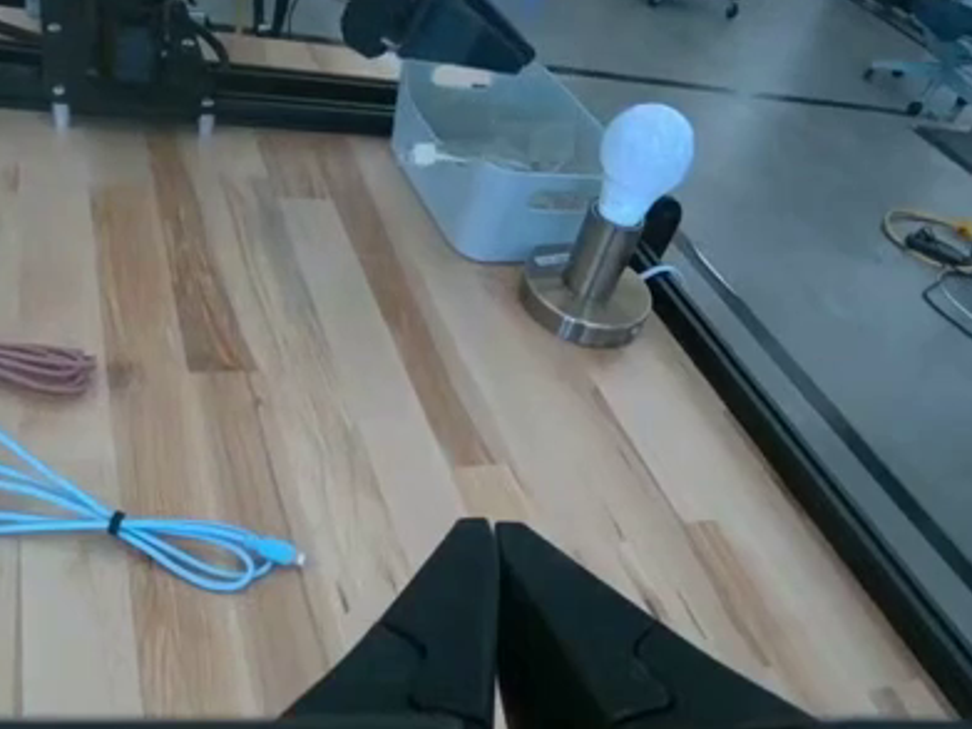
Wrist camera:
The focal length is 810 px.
What's the actual width across the white bulb @ column 650, row 145?
[A] 10 cm
[B] 3 cm
[C] 5 cm
Answer:
[C]
